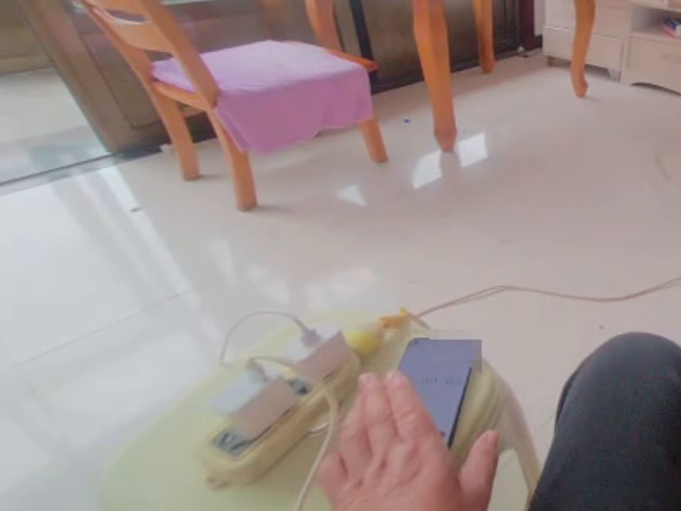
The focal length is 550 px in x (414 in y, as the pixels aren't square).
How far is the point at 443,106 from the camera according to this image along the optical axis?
5.837 ft

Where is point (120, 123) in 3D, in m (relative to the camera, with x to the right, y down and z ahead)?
(-0.711, -0.618, 2.291)

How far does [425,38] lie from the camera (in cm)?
152.1

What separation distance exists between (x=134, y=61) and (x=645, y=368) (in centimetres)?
174.9

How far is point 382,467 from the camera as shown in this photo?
0.503m

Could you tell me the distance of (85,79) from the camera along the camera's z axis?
7.096 feet

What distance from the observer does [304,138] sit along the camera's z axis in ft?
5.718

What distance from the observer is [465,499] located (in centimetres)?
47.1

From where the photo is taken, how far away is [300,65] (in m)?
1.630

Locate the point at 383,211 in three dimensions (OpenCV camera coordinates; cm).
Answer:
(10.3, -16.0, 174.6)

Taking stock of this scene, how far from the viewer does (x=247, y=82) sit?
5.121 ft

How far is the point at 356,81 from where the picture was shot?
60.63 inches

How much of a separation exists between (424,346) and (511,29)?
2686 millimetres

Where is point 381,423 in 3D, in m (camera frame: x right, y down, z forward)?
(0.039, 0.169, 0.531)
